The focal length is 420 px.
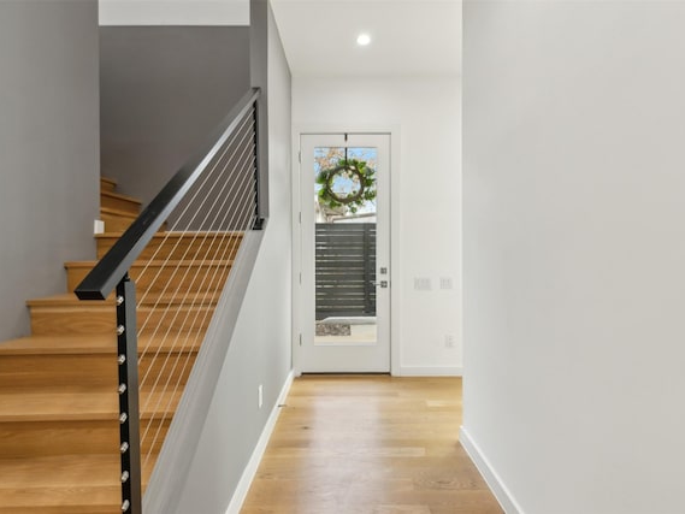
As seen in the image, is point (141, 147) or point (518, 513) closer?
point (518, 513)

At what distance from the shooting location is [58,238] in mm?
2303

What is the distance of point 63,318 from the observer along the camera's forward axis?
2.01 metres

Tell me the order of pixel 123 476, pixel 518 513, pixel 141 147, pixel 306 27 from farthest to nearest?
pixel 141 147 > pixel 306 27 > pixel 518 513 > pixel 123 476

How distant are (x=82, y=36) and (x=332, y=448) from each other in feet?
9.36

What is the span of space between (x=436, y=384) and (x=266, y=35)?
2.95 meters

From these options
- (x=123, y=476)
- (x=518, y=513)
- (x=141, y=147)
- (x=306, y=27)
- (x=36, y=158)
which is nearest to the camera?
(x=123, y=476)

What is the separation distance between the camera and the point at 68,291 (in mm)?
2375

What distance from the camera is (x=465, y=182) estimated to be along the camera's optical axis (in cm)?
238

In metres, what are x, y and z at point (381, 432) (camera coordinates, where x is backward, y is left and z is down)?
(-2.61, -0.24, 1.09)

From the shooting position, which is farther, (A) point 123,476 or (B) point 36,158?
(B) point 36,158

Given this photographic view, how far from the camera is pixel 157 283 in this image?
2238mm

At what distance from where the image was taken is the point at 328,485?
6.67 ft

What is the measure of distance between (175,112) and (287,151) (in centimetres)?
114

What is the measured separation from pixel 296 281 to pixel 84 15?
7.90 feet

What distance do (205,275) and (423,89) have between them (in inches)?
107

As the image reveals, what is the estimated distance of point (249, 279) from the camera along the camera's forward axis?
82.0 inches

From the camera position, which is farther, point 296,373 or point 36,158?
point 296,373

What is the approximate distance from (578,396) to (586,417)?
2.4 inches

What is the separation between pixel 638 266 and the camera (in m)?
1.01

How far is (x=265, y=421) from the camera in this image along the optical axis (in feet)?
8.26

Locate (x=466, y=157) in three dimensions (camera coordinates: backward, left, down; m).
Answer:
(-2.35, -0.69, -0.56)

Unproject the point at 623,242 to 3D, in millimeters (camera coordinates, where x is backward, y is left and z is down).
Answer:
(-1064, -711, -37)
